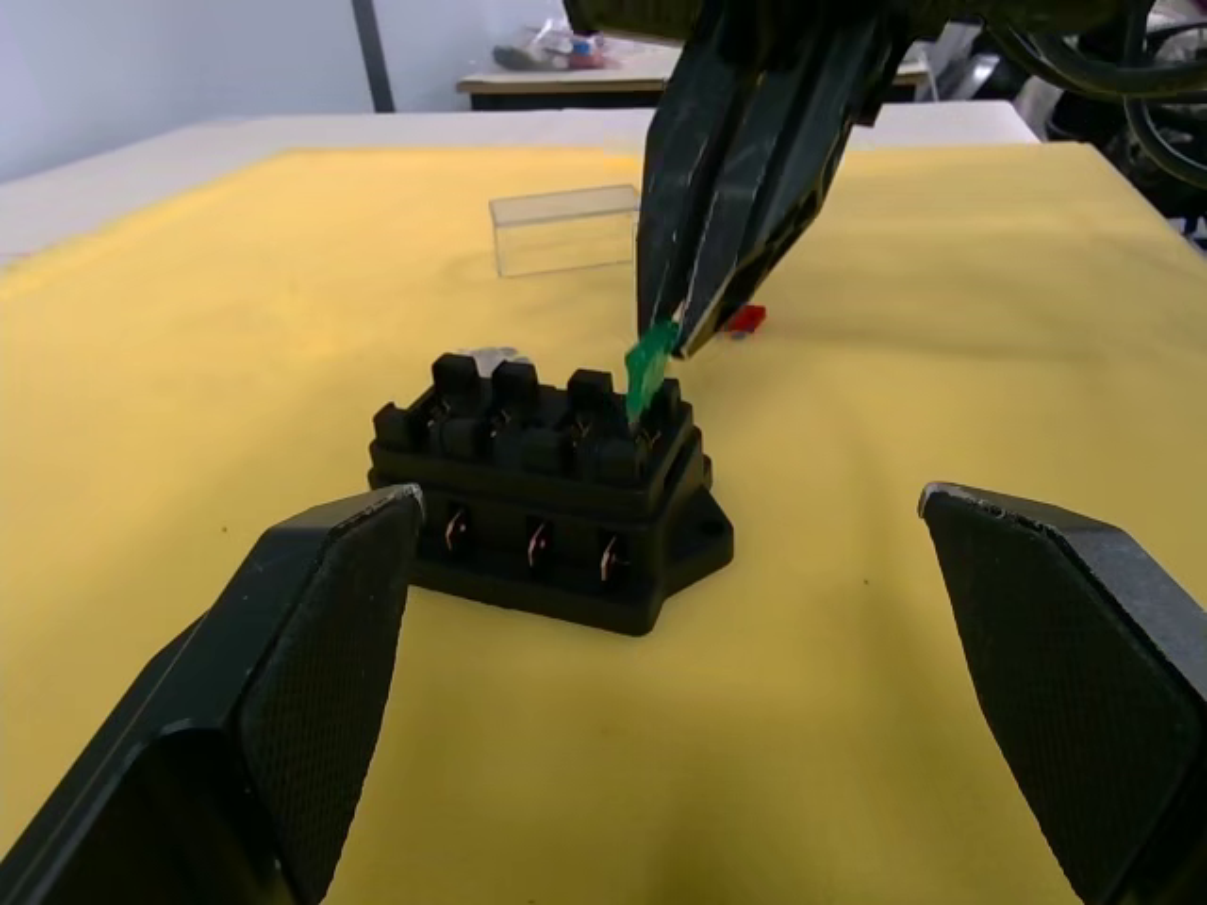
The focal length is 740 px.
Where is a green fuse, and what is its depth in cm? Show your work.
Location: (647, 359)
Edge pixels: (628, 418), (658, 323)
Apparent size = √((658 - 628)² + (418 - 323)²) = 100 px
True size ≈ 1.8 cm
Depth = focal length · true size / apparent size = 740 · 1.8 / 100 = 13.3 cm
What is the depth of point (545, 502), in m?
0.14
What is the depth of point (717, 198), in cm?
12.8
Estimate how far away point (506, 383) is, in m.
0.16
